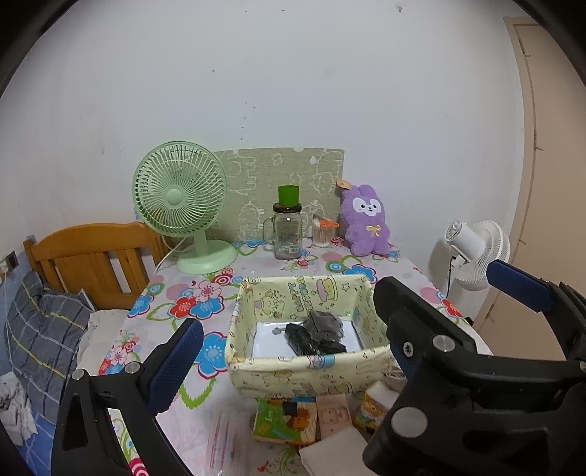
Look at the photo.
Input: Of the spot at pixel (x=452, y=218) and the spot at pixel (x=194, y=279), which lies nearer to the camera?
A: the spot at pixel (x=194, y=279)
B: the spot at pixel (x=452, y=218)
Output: A: the spot at pixel (x=194, y=279)
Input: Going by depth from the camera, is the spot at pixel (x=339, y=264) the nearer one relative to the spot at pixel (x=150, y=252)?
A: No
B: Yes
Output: B: Yes
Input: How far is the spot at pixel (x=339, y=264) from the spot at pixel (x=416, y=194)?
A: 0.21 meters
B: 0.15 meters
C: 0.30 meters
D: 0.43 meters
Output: D: 0.43 meters
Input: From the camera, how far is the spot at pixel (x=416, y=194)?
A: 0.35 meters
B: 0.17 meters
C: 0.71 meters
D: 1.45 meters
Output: C: 0.71 meters
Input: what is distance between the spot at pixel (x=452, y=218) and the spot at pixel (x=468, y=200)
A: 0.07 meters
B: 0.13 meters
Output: B: 0.13 meters
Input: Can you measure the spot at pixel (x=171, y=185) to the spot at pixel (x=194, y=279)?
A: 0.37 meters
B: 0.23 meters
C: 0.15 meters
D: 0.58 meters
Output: B: 0.23 meters
